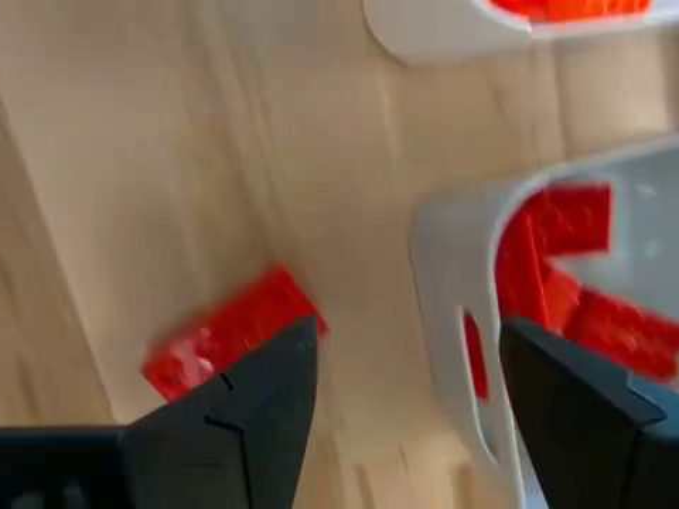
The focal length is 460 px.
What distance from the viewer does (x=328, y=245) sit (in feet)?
0.653

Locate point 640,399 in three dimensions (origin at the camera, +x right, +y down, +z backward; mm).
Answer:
(43, 21, -62)

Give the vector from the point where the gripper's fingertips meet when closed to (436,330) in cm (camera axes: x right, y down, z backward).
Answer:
(2.4, 1.4, -9.1)

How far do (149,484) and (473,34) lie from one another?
0.210 meters

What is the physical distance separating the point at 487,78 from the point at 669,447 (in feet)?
0.610

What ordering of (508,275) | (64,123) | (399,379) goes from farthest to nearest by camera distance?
(399,379)
(508,275)
(64,123)

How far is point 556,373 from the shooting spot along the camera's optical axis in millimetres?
76

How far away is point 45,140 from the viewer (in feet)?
0.556

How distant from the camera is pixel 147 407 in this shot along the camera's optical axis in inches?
7.55

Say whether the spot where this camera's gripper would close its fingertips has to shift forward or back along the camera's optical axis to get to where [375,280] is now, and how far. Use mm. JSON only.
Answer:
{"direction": "forward", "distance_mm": 98}

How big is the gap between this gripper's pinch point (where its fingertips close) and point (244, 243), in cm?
10.3

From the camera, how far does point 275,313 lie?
180 millimetres

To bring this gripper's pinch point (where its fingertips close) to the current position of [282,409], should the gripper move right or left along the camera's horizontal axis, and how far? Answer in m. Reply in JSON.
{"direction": "left", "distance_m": 0.028}

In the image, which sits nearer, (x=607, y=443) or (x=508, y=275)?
(x=607, y=443)

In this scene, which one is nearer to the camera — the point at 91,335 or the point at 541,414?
the point at 541,414

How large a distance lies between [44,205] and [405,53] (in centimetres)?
15.2

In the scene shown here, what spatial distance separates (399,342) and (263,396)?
0.497 ft

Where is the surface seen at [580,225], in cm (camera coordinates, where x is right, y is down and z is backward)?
(10.5, -1.3, -19.3)

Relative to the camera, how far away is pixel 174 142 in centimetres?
17.9

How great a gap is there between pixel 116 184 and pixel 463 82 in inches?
5.87

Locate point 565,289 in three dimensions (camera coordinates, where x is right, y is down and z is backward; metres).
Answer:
(0.108, 0.016, -0.211)

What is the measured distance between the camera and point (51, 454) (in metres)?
0.037

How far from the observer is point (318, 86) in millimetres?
188

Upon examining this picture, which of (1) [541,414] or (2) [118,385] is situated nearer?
(1) [541,414]

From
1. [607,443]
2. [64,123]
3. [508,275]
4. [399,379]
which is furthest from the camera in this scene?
[399,379]

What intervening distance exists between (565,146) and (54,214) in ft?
0.728

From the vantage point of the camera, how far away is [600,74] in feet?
0.706
